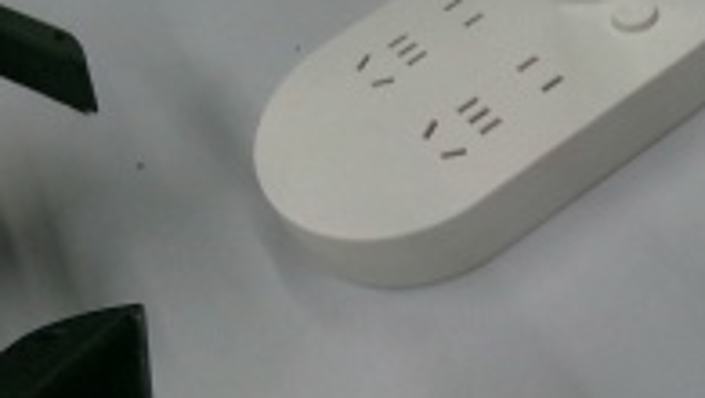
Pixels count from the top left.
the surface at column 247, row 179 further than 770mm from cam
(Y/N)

N

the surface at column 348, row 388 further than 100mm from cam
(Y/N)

Y

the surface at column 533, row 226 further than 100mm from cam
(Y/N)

Y

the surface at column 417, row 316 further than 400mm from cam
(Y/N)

N

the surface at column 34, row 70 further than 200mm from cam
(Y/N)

Y

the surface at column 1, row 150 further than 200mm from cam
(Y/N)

Y

